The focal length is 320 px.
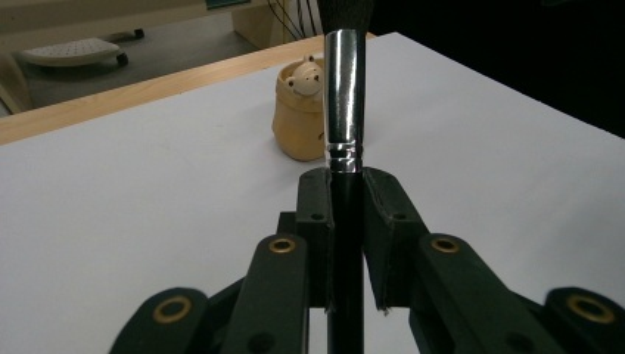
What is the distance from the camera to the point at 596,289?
244 millimetres

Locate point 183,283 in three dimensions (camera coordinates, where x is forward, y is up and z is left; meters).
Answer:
(0.236, -0.079, 0.096)

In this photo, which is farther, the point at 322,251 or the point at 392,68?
the point at 392,68

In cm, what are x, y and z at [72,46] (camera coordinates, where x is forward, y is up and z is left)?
(157.7, 64.9, 119.3)

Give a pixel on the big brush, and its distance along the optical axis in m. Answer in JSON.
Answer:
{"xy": [347, 96], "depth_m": 0.088}

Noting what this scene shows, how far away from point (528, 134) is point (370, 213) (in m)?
0.385

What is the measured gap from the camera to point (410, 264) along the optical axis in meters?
0.075

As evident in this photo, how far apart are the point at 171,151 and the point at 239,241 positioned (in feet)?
0.462

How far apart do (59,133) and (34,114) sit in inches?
3.74

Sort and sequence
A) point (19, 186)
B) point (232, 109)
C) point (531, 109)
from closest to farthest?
point (19, 186), point (232, 109), point (531, 109)

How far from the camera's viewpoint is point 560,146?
14.41 inches

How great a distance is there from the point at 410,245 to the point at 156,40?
225.0 cm

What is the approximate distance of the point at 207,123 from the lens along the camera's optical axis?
1.225ft

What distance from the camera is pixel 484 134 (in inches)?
14.81

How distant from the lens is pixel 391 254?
0.246 feet

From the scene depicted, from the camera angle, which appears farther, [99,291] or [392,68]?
[392,68]

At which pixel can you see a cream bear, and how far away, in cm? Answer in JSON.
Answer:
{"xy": [305, 75], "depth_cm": 26.2}

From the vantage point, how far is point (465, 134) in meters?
0.375

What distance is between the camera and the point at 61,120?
0.396 metres
